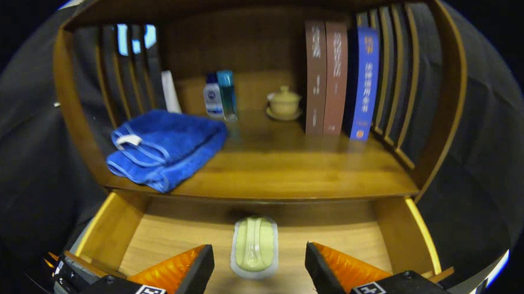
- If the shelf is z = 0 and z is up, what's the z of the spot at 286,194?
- 0 millimetres
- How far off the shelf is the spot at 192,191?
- 0 millimetres
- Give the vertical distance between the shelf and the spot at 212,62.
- 162 millimetres
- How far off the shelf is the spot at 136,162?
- 45 millimetres
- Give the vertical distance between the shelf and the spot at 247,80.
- 97 millimetres
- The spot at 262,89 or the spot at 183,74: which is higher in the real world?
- the spot at 183,74
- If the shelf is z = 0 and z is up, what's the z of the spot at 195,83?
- 105 millimetres
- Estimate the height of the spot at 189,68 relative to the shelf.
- 156 millimetres
